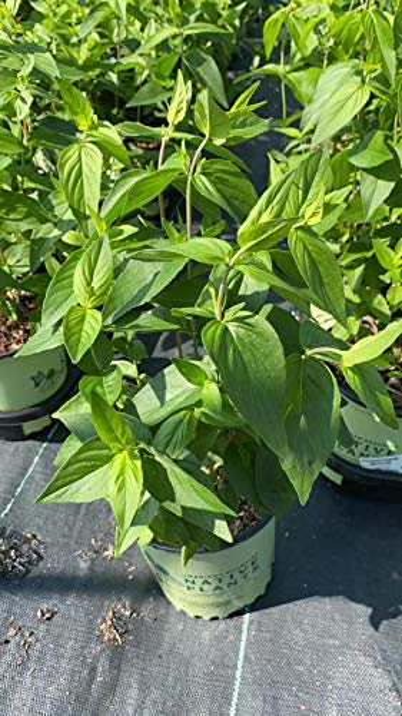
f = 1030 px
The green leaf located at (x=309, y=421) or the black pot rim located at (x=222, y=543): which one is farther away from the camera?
The black pot rim.
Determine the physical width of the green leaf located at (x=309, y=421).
Approx. 4.9 cm.
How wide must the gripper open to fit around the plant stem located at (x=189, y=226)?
Approx. 0.6 cm.
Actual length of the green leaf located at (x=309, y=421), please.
Approx. 13.8 cm.
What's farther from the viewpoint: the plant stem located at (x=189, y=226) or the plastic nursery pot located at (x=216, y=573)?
The plastic nursery pot.
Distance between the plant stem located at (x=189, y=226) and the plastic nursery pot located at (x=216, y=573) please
Approx. 48.3 cm.
